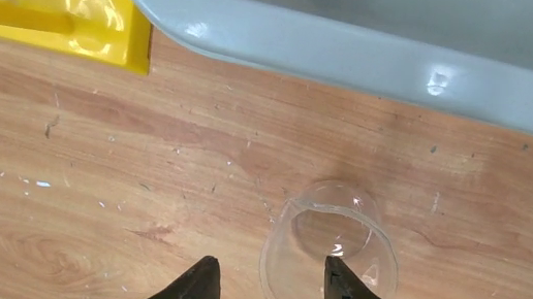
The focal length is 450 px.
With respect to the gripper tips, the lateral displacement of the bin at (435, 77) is 35 millimetres right.
